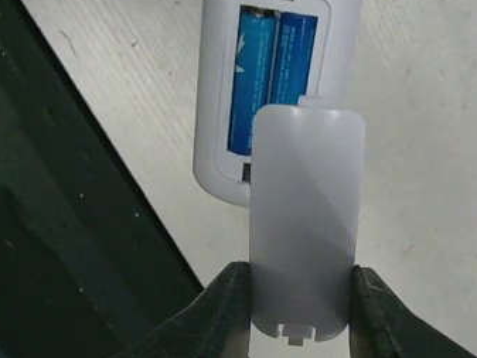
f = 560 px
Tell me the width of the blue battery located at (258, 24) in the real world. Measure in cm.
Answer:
About 1.0cm.
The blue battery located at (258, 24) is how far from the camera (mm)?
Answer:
It's 151mm away.
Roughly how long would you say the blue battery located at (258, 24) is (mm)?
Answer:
Maybe 43mm.
